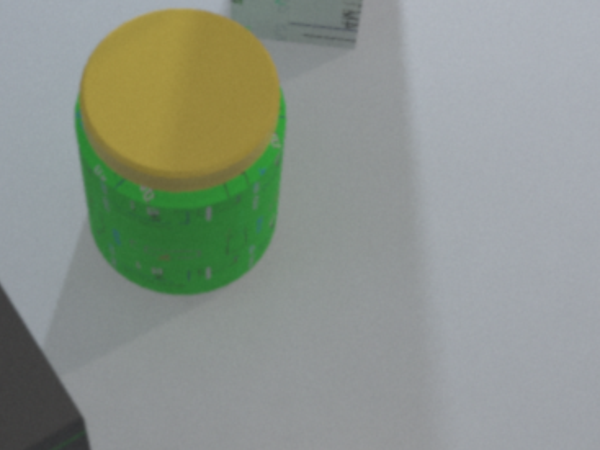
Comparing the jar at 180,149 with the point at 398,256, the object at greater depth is the point at 398,256.
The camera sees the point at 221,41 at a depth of 56.8 centimetres.
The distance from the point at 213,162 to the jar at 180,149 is 1.4 centimetres.
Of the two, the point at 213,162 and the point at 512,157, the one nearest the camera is the point at 213,162.
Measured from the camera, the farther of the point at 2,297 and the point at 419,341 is the point at 419,341.
